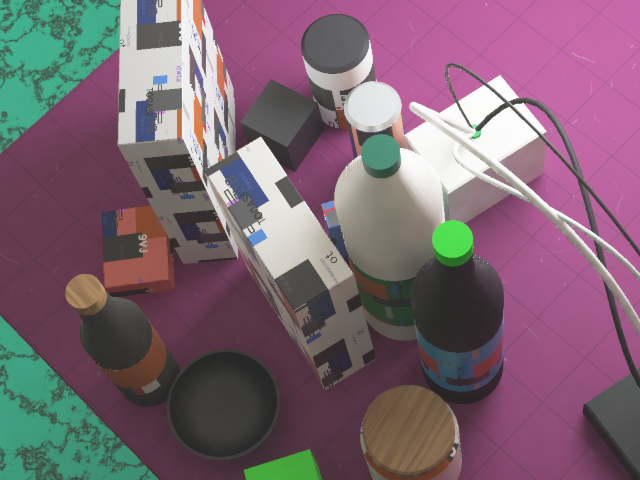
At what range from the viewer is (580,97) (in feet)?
4.554

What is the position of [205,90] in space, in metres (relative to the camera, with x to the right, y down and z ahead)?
(-0.105, -0.137, 1.257)

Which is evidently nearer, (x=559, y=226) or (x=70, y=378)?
(x=559, y=226)

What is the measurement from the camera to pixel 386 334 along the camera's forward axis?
130.5 centimetres

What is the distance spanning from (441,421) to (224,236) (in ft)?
0.961

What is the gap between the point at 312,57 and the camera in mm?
1302

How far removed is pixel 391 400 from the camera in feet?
3.828

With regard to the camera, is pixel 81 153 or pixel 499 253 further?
pixel 81 153

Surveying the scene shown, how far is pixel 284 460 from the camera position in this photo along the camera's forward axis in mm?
1213

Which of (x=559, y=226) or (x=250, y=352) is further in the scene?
(x=250, y=352)

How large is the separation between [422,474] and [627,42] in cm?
52.8

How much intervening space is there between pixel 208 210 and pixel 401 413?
0.261 meters

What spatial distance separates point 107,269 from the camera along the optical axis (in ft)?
4.409

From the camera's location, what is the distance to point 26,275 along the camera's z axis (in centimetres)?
138.4

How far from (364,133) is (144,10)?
230 millimetres

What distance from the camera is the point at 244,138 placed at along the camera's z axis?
1416 millimetres

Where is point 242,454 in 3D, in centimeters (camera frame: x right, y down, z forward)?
(-7.1, 19.6, 125.5)
